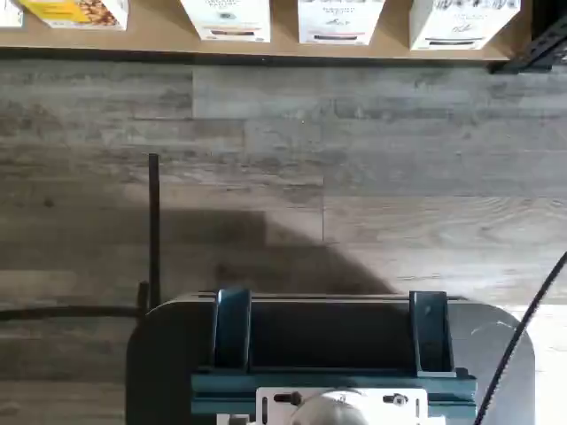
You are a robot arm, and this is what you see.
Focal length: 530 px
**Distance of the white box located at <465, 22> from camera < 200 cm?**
Yes.

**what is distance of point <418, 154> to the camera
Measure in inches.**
38.9

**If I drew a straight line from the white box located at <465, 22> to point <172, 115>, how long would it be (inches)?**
20.9

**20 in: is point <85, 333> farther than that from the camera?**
Yes.

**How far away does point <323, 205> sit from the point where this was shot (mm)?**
990

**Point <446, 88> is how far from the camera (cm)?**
98.8

